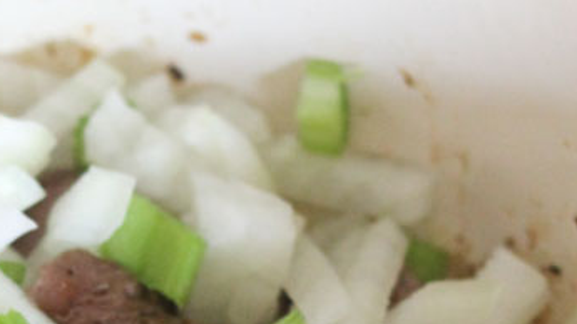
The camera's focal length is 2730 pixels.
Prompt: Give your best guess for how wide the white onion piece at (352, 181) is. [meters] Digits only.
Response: 0.011

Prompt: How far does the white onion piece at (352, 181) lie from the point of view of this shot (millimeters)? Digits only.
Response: 531

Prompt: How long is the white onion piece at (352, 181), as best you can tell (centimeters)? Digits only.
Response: 3.2

